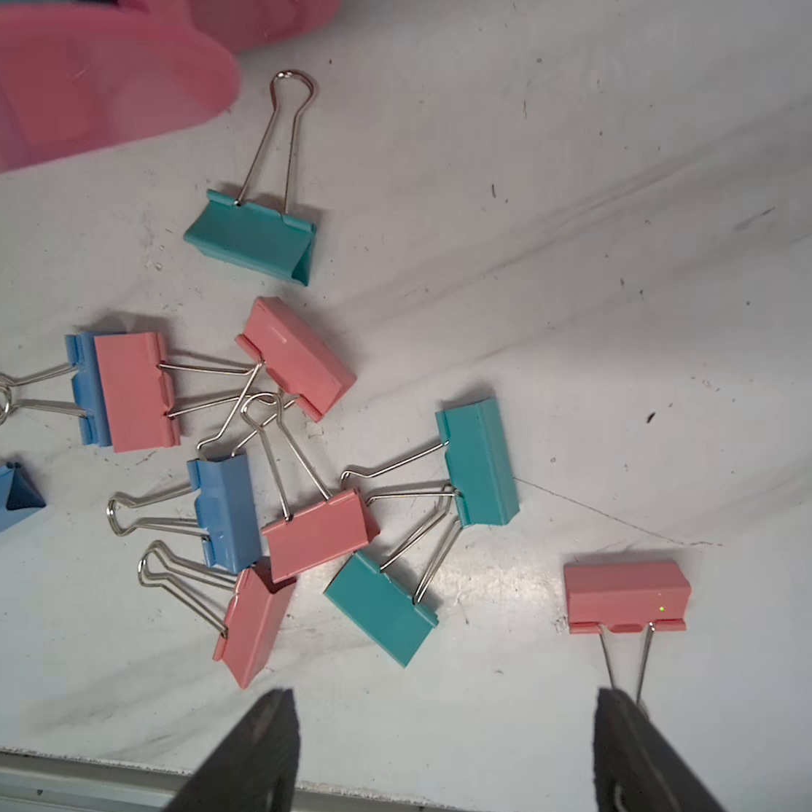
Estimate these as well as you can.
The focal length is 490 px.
Looking down from my wrist, is the salmon-pink clip at 314,536 off to my left? Answer: Yep
In 3D, how far are the fingertips from the teal binder clip at 246,235? Reply in plain English. Answer: The distance from the fingertips to the teal binder clip at 246,235 is 0.193 metres.
Which way should the end effector shift to line up with the pink clip at 280,341, left or right? Reply in plain English. Answer: Measured against the claw, the pink clip at 280,341 lies left.
I'd like to know the vertical offset, gripper frame, from my fingers' line to the pink clip at 280,341. Reply in plain English. Answer: According to the wrist camera, the pink clip at 280,341 sits relative to the claw's center line at 0.028 metres up.
